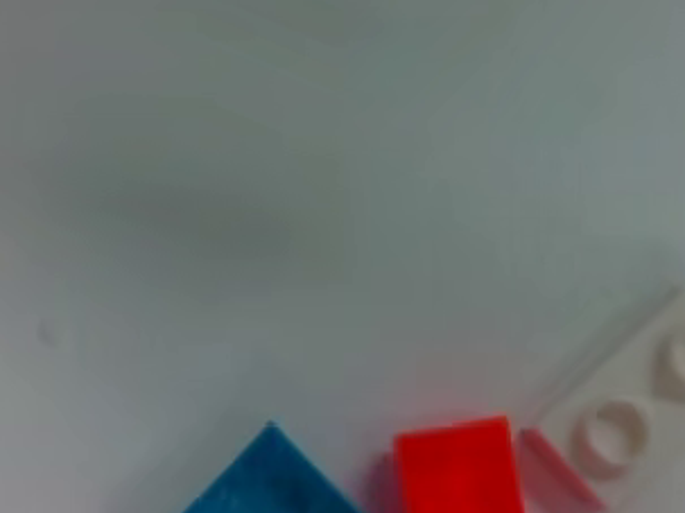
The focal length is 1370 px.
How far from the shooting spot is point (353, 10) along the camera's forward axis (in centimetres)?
20.4

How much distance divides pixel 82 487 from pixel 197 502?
0.020 m

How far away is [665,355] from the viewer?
0.622 ft

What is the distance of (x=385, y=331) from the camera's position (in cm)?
19.8

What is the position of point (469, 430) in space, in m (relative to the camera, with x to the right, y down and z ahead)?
(0.017, 0.023, 0.185)

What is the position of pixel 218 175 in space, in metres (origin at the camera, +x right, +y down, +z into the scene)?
(-0.018, -0.012, 0.200)

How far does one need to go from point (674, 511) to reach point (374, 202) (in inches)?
2.41

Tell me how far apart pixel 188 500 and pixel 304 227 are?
4.2cm

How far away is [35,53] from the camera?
0.663 feet

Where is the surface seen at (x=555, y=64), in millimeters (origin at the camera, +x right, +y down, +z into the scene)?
(31, -28, 204)

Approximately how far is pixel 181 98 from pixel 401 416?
0.185 ft

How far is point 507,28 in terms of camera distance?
0.204 m

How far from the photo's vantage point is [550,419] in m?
0.190

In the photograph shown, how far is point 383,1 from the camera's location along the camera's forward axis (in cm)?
20.4

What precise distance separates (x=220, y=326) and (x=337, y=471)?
2.7cm

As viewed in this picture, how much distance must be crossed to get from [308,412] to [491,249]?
36 millimetres

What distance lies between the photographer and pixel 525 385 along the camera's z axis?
19.8 centimetres

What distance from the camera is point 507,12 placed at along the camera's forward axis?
0.205 meters
